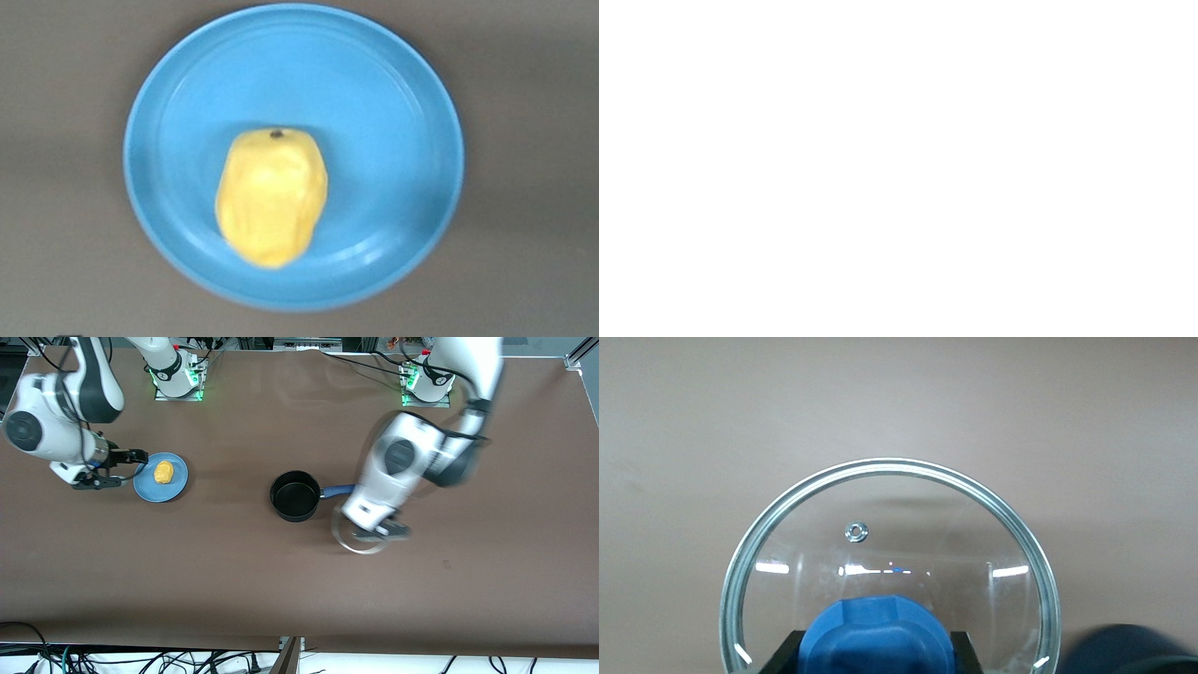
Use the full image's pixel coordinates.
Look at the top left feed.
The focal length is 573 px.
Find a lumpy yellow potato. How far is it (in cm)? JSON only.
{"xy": [272, 197], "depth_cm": 30.6}
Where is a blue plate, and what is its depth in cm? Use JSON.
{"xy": [394, 127], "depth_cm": 33.9}
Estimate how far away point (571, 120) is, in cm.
34.3
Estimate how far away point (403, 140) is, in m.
0.342
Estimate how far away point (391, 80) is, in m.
0.327
